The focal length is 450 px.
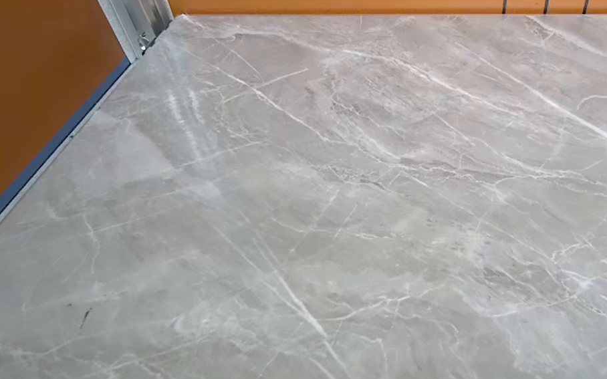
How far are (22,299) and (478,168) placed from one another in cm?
23.0

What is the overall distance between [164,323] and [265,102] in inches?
6.30

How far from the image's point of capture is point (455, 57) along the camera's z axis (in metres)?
0.325

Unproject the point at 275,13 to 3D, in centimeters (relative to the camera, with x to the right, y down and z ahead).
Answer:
(-2.0, -15.6, 46.3)

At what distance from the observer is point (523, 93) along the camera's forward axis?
0.915ft

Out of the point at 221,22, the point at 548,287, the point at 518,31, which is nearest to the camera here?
the point at 548,287

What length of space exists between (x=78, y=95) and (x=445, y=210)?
31.9cm

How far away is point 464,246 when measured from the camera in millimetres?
204

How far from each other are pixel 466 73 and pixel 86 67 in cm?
30.5

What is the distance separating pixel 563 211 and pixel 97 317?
0.223 meters

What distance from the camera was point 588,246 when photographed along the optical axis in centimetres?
18.7

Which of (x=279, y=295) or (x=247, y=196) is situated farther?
(x=247, y=196)

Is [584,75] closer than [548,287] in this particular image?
No

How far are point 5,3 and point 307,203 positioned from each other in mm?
258

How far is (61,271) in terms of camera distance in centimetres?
24.9

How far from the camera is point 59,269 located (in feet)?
0.820

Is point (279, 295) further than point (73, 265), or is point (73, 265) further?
point (73, 265)

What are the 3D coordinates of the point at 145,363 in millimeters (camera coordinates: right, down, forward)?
(-61, 67, 200)

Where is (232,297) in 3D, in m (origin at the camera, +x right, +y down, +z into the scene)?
(-0.029, 0.046, 0.214)

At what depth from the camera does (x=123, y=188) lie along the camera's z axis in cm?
28.6

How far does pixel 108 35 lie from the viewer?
0.451 m

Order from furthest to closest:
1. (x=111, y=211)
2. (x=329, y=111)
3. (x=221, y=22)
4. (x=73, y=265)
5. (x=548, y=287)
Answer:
(x=221, y=22)
(x=329, y=111)
(x=111, y=211)
(x=73, y=265)
(x=548, y=287)

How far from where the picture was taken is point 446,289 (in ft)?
0.624
